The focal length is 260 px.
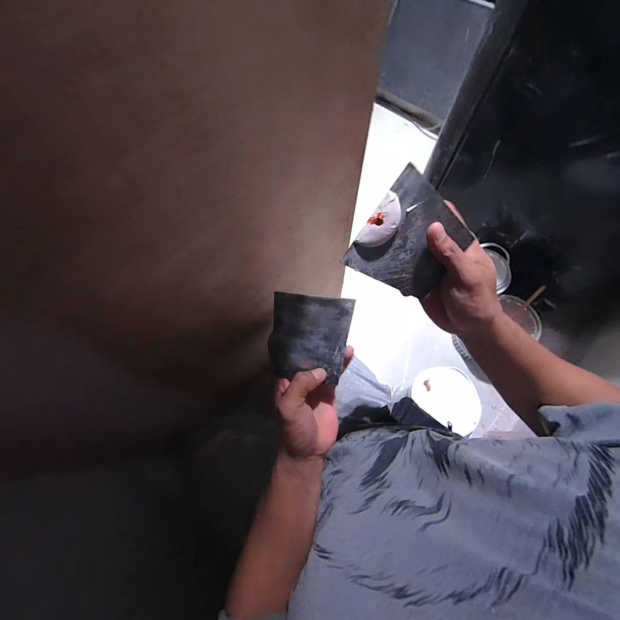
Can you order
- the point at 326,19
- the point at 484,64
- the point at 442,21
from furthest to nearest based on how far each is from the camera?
the point at 442,21 → the point at 484,64 → the point at 326,19

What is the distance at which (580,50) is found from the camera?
1.540 feet

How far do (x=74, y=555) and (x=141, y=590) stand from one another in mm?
168

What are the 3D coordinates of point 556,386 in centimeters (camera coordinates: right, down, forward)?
(27.9, 8.7, 29.8)

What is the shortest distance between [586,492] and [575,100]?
0.71 m

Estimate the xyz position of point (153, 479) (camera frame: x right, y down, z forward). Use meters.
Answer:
(-0.320, 0.347, 0.541)

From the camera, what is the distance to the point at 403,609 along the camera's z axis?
199mm

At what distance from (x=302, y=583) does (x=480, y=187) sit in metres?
0.92

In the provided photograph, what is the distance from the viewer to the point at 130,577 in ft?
1.49

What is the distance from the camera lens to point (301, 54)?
270mm

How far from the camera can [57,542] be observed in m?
0.36

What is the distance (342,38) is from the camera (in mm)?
290

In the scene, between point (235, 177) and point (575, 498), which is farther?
point (235, 177)

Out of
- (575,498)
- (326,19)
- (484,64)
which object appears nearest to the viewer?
(575,498)

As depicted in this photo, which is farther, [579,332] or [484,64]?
[579,332]

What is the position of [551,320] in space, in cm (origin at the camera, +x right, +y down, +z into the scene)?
(76.7, 3.4, 84.0)

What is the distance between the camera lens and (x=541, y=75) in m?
0.52

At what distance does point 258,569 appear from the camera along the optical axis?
0.966 ft

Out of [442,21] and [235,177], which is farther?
[442,21]

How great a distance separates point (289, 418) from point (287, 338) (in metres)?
0.09

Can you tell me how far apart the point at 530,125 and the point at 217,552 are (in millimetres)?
1179

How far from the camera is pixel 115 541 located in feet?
1.48

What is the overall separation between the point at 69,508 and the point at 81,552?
7.5 cm
